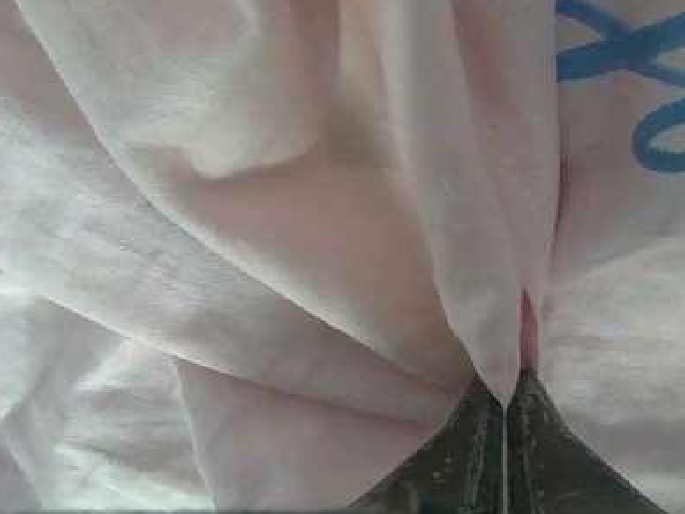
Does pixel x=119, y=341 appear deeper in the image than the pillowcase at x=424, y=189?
Yes
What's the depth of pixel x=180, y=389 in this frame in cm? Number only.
18.4
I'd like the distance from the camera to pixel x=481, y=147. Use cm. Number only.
13.3
